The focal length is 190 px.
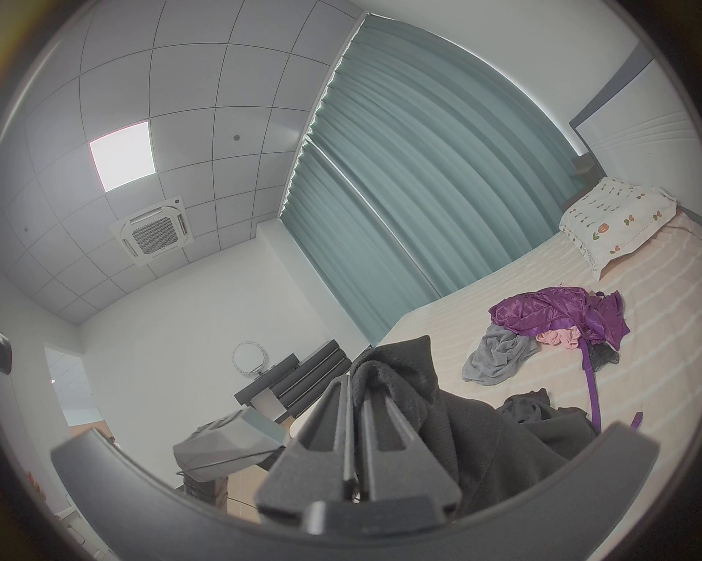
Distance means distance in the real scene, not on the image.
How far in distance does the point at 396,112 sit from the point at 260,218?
8.794 ft

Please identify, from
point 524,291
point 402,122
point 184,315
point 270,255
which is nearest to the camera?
point 524,291

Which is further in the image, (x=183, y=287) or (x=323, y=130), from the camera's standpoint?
(x=183, y=287)

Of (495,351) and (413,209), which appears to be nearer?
(495,351)

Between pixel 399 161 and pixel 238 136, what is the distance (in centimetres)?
172.0

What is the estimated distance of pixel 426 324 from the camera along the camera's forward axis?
1.234m

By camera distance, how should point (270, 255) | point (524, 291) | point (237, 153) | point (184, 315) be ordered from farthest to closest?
1. point (270, 255)
2. point (184, 315)
3. point (237, 153)
4. point (524, 291)

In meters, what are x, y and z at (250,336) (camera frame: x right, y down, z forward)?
(-1.545, 0.867, 2.660)

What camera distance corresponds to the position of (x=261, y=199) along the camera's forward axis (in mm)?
2667

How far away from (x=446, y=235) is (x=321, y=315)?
215.7cm

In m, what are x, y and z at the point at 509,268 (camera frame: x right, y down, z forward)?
(1.001, -0.075, 0.971)

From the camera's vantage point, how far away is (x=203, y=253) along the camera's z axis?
8.837 feet

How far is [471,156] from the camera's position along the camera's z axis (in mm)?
1129

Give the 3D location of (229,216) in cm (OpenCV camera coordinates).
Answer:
(-183.1, -98.0, 248.0)

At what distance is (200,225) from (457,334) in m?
3.167

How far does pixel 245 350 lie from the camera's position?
8.337ft

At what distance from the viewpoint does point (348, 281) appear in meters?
2.779

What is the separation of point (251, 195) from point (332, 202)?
1265 millimetres

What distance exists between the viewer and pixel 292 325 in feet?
9.834

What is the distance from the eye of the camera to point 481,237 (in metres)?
1.352

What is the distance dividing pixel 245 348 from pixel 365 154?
3.014 meters

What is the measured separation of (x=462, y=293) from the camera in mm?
1271

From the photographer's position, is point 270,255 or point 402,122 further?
point 270,255
